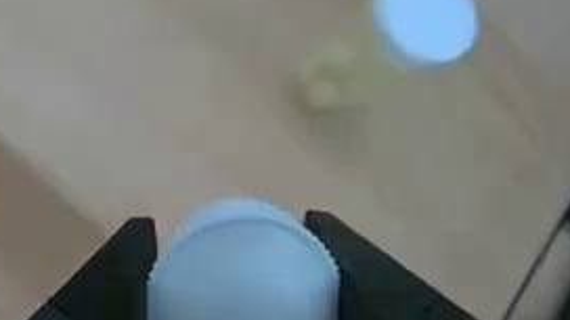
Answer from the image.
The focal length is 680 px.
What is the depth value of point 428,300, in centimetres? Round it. It's about 8 cm away.
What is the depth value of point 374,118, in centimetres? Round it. It's about 23 cm away.
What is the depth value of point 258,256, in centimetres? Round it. It's about 9 cm away.
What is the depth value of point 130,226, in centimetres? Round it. It's about 10 cm away.
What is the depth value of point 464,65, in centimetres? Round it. It's about 25 cm away.
